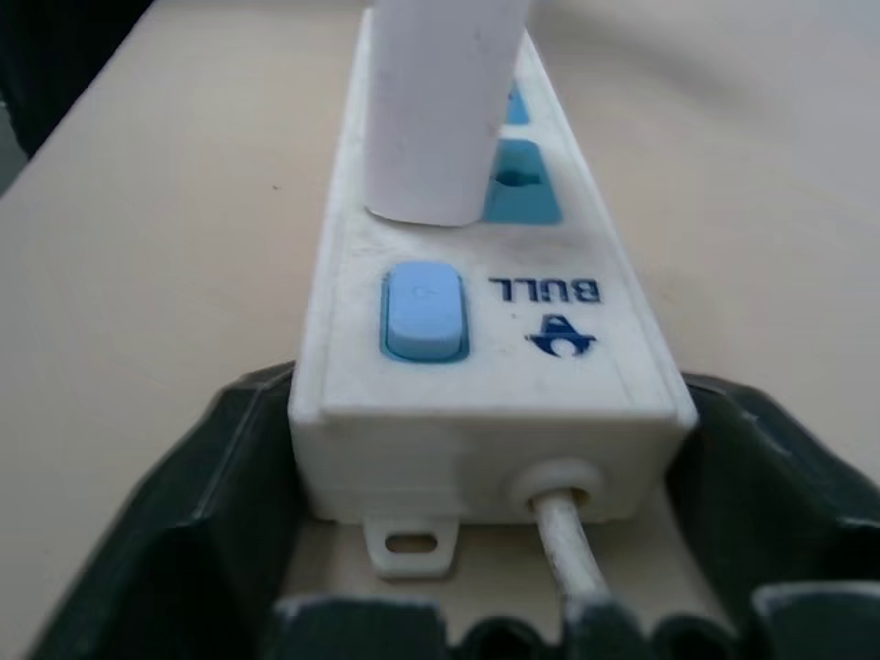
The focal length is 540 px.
> Say the depth of the white charger at x=487, y=374. [inches] A rough figure will do. Tell me briefly.
It's about 3 inches away.
